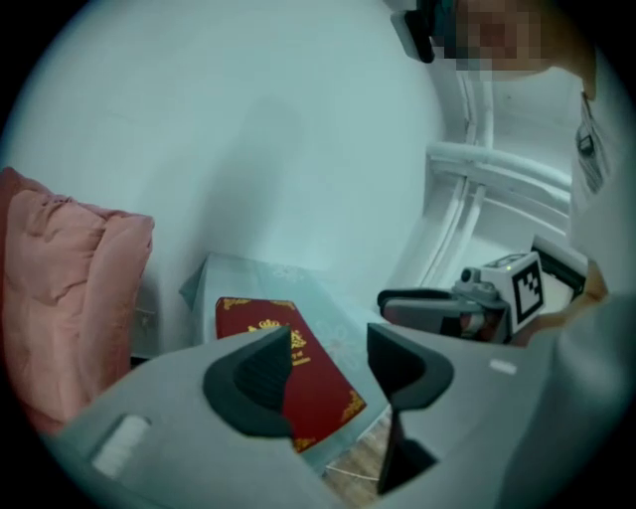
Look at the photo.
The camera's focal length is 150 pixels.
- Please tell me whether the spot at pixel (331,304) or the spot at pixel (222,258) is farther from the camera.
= spot at pixel (331,304)
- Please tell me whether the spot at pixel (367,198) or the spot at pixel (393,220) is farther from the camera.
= spot at pixel (393,220)
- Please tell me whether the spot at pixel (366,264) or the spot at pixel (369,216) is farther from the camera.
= spot at pixel (366,264)
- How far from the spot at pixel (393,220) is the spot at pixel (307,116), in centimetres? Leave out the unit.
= 93.0
